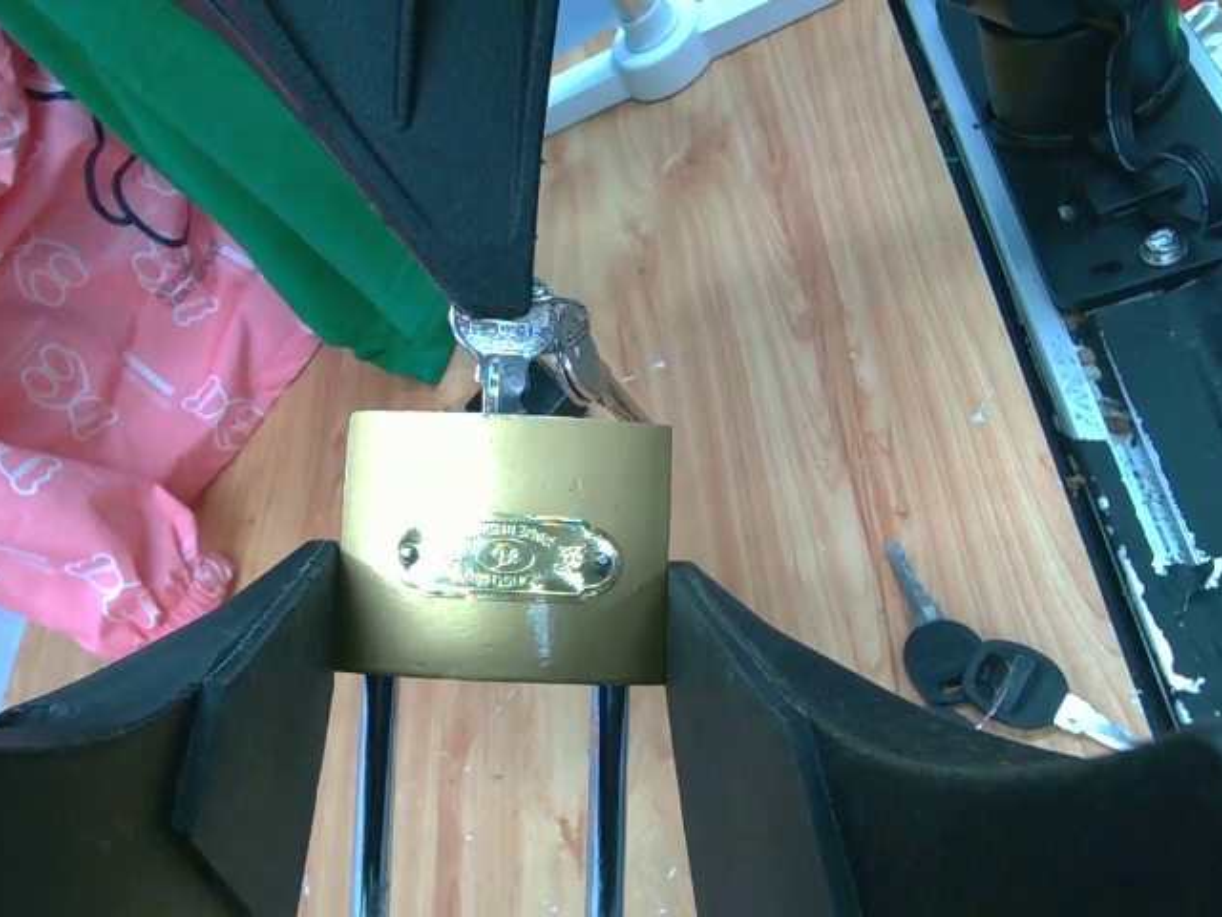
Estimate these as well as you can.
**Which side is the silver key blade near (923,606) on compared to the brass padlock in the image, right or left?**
right

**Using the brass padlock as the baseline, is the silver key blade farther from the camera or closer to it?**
farther

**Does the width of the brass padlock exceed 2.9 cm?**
yes

